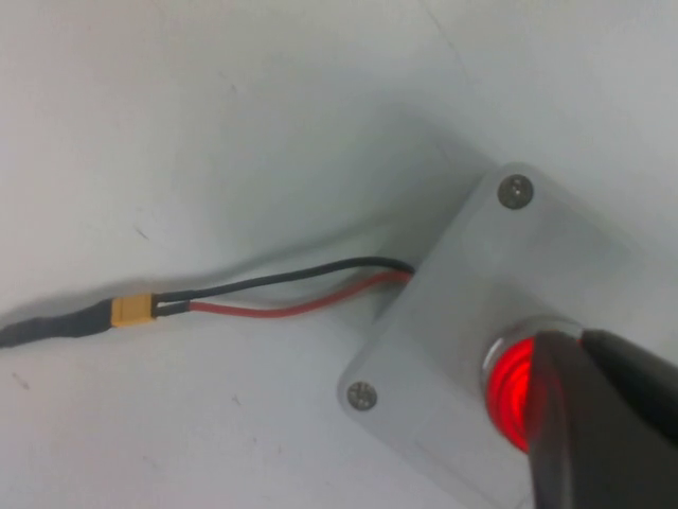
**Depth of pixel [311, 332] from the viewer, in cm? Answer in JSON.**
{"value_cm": 21.6}

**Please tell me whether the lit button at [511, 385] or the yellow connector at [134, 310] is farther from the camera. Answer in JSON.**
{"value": "yellow connector"}

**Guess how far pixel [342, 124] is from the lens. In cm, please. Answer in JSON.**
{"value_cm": 20.7}

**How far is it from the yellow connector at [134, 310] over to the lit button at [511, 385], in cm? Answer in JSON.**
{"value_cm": 14.3}

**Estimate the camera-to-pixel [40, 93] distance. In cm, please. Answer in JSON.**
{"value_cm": 22.9}

